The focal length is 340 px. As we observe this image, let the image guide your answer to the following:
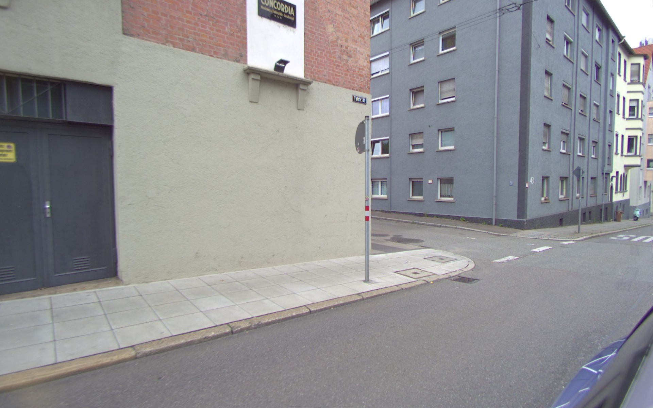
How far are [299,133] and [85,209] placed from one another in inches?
159

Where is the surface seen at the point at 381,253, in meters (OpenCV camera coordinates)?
(1.56, 1.36, 8.87)

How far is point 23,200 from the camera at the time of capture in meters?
4.61

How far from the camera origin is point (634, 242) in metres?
13.1

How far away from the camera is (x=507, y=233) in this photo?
1474cm

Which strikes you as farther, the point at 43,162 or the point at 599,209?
the point at 599,209

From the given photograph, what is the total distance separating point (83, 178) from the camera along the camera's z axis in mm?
5017

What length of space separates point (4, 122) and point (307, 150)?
4867 mm

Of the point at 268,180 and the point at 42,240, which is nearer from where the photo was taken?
the point at 42,240

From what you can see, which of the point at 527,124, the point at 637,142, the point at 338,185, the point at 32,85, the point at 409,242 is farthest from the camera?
the point at 637,142

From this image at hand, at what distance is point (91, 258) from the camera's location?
5131 mm

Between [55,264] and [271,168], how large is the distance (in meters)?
3.74

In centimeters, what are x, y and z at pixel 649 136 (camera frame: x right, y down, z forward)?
(3807, -713, 3926)

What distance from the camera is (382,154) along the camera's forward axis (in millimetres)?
22669

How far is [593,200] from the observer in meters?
24.0

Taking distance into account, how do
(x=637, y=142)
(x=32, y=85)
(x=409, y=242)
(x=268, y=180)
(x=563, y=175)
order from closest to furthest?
(x=32, y=85)
(x=268, y=180)
(x=409, y=242)
(x=563, y=175)
(x=637, y=142)

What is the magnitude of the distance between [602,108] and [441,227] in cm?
1892

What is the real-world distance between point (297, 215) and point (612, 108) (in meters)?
30.3

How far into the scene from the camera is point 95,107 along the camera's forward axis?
4983 millimetres

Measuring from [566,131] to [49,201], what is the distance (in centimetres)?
2411

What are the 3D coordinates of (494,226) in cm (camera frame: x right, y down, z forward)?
(828, 124, 1622)

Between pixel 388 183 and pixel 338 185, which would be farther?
pixel 388 183

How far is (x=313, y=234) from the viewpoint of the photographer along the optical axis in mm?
7590
